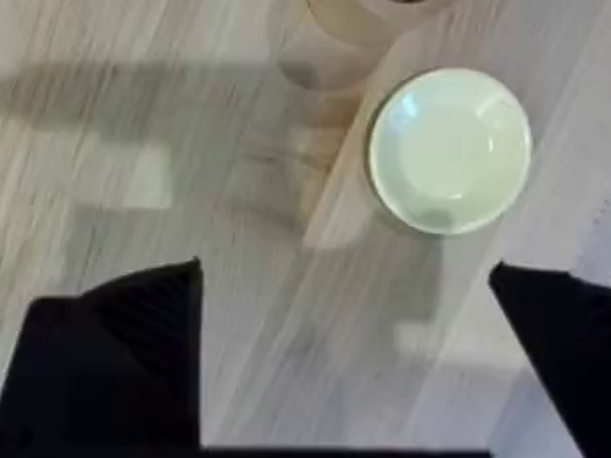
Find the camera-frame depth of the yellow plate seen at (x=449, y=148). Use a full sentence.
The yellow plate seen at (x=449, y=148) appears at a camera distance of 33 centimeters.
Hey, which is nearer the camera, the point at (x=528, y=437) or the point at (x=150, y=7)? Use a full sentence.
Of the point at (x=528, y=437) and the point at (x=150, y=7), the shallower in depth is the point at (x=150, y=7).
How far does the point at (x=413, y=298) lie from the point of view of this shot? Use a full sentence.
In camera coordinates, the point at (x=413, y=298) has a depth of 34 centimeters.
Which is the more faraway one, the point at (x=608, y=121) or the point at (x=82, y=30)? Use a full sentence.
Of the point at (x=608, y=121) and the point at (x=82, y=30), the one sitting further away is the point at (x=608, y=121).
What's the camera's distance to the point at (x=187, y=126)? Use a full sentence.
The camera is separated from the point at (x=187, y=126) by 30 centimeters.
